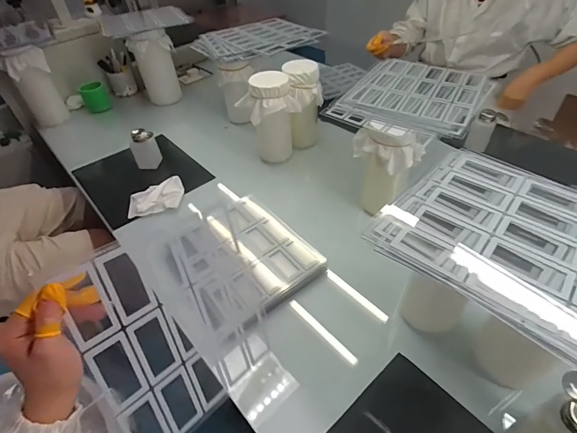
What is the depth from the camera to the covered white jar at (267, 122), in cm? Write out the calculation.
Edges: (251, 75), (291, 156)
Actual size parallel to the image plane ≈ 23.6 cm
Size in pixels = √((291 − 251)² + (156 − 75)²) = 90 px
Focal length ≈ 340 px
Distance = focal length × actual size ÷ size in pixels = 340 × 23.6 ÷ 90 = 89.2 cm
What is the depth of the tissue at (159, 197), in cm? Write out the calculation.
Edges: (127, 213), (184, 188)
Actual size parallel to the image plane ≈ 15.7 cm
Size in pixels = √((184 − 127)² + (213 − 188)²) = 62 px
Distance = focal length × actual size ÷ size in pixels = 340 × 15.7 ÷ 62 = 86.1 cm
